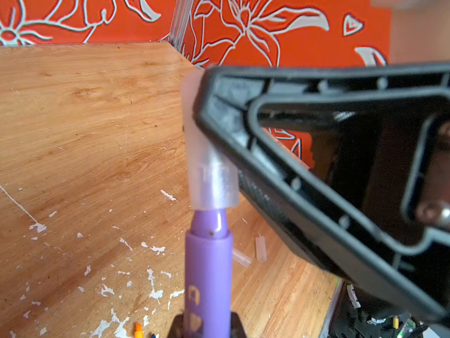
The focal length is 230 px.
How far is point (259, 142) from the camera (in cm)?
6.2
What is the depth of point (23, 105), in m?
0.37
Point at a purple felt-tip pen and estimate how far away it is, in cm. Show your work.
Location: (210, 169)
Endpoints: (185, 239), (232, 239)
Apparent size = 232 - 185 = 47 px
Actual size ~ 1.4 cm
Depth = focal length * actual size / apparent size = 230 * 1.4 / 47 = 6.9 cm
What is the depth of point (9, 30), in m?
0.45
